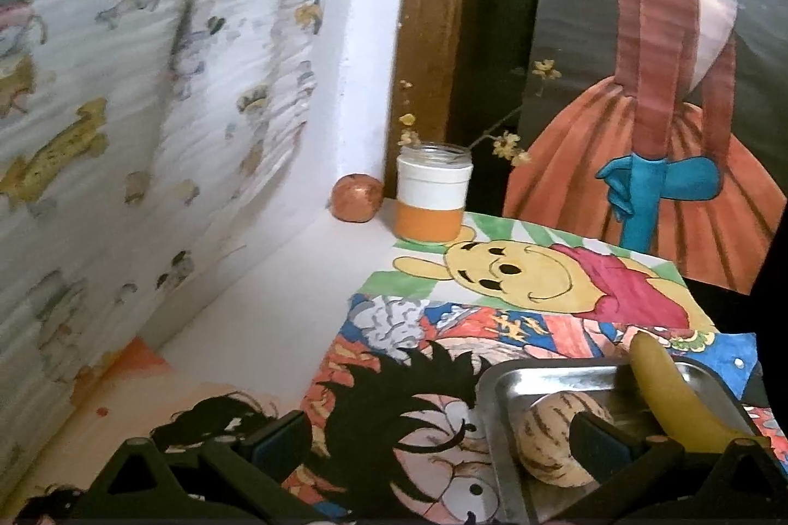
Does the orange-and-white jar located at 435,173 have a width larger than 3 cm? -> yes
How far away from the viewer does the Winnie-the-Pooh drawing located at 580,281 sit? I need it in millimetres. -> about 425 mm
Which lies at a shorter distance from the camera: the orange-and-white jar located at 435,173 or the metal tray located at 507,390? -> the metal tray
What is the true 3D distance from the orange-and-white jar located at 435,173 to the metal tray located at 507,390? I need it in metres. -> about 0.255 m
